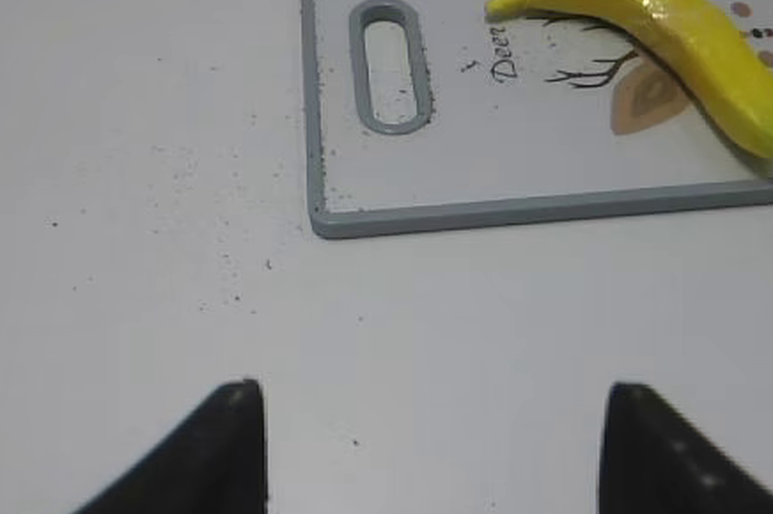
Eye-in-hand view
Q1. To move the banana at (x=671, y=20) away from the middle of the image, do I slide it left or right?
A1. right

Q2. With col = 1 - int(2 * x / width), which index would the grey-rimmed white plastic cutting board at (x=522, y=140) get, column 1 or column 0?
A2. column 0

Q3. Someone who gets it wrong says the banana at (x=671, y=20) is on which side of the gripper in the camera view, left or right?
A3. left

